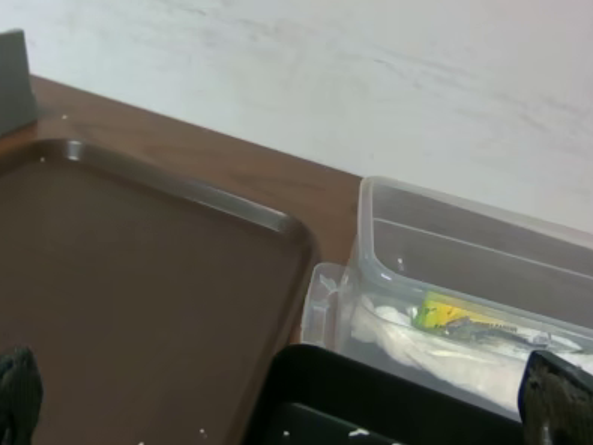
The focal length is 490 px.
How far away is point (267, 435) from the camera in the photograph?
0.277 m

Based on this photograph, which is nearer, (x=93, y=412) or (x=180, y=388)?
(x=93, y=412)

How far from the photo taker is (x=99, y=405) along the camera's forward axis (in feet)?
0.861

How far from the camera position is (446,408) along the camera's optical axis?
0.286 metres

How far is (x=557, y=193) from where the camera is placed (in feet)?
1.944

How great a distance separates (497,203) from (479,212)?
260 millimetres

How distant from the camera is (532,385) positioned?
95 mm

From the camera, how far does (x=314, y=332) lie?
35.2 centimetres

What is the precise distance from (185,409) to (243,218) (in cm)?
21.6

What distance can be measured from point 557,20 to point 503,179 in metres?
0.181

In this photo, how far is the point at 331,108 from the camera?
1.943 ft

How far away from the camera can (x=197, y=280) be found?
1.218ft

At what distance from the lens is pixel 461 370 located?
12.38 inches

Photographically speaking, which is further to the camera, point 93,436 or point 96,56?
point 96,56

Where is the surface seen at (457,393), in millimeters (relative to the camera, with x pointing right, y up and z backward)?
(104, -111, -322)

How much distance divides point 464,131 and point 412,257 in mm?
249

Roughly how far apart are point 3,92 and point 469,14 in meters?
0.487

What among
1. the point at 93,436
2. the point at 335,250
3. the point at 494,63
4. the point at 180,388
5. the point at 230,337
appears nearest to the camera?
the point at 93,436

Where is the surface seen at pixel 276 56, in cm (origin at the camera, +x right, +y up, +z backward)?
(-2.3, 19.7, -57.5)

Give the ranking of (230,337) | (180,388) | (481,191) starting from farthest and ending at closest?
(481,191) > (230,337) > (180,388)

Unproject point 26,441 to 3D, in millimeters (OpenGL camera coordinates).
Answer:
(-51, -41, -89)

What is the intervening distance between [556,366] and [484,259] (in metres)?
0.319

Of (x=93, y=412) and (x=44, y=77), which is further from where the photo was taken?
(x=44, y=77)
